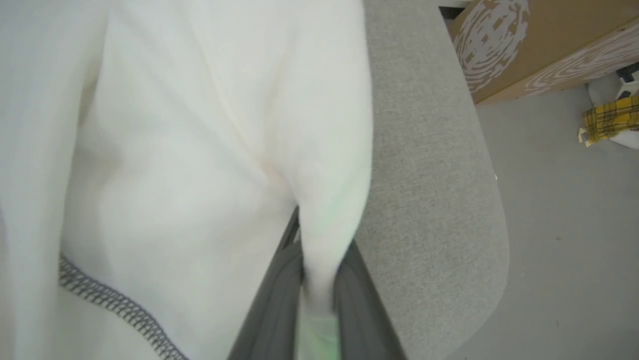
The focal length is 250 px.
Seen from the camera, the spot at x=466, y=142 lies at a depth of 0.192 m.
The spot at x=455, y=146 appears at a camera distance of 0.185 m.
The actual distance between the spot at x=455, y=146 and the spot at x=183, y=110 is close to 0.181 m.
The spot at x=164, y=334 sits 0.103 m from the camera.
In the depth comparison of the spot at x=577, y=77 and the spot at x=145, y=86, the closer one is the spot at x=145, y=86.
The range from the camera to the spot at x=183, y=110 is 0.112 m.
